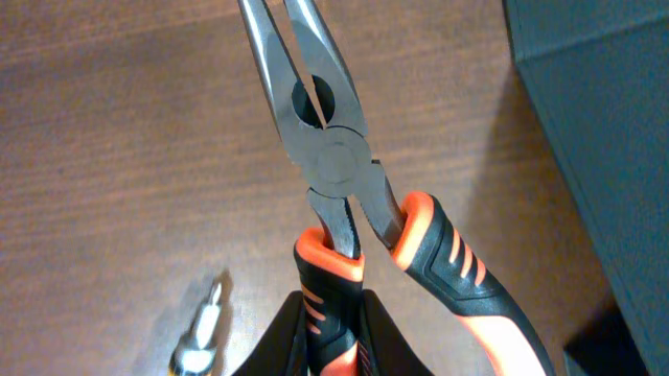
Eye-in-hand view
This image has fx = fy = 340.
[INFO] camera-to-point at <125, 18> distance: 170mm
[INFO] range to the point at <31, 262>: 204mm
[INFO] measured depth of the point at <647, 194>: 134mm
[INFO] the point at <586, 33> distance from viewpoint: 152mm
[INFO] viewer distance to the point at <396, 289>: 197mm
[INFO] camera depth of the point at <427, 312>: 199mm
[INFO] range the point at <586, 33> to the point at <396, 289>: 157mm
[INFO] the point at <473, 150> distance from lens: 177mm
